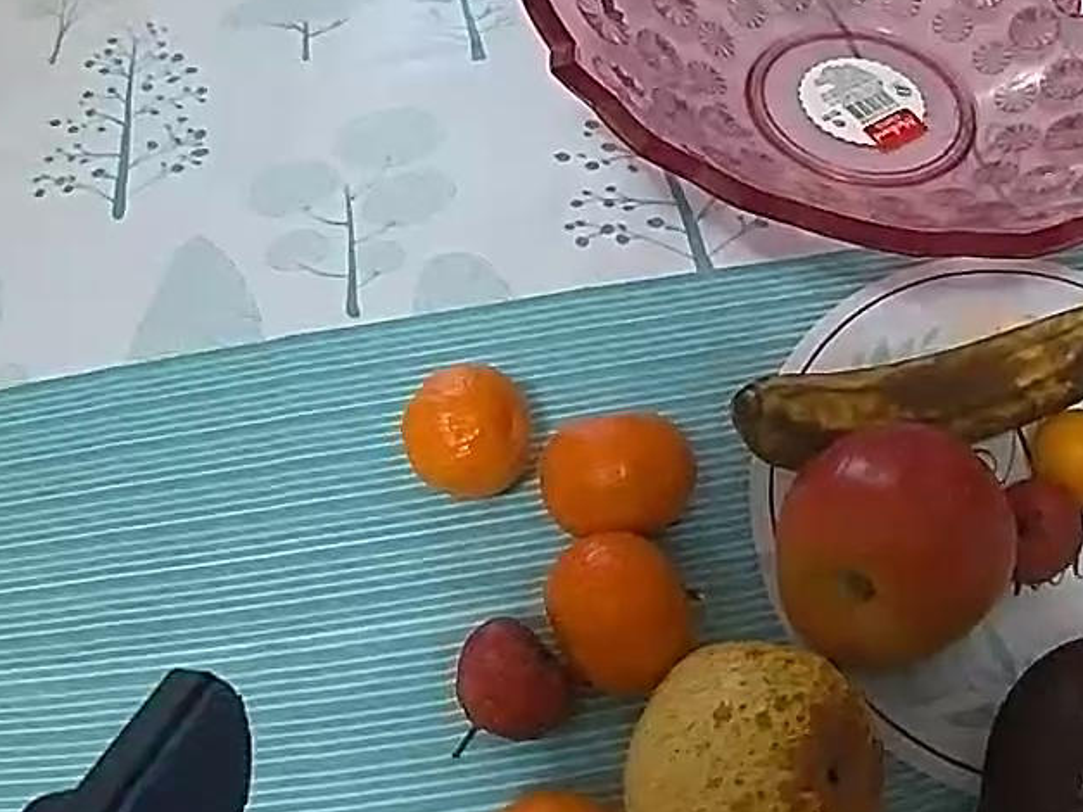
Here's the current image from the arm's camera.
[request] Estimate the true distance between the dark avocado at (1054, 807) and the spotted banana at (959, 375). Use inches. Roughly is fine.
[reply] 5 in
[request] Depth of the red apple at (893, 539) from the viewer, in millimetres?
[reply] 270 mm
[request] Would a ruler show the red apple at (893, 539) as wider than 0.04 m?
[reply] yes
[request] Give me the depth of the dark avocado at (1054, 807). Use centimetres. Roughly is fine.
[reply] 25 cm
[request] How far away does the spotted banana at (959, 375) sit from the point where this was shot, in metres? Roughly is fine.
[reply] 0.33 m
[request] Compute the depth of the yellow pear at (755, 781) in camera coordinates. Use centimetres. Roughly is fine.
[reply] 23 cm
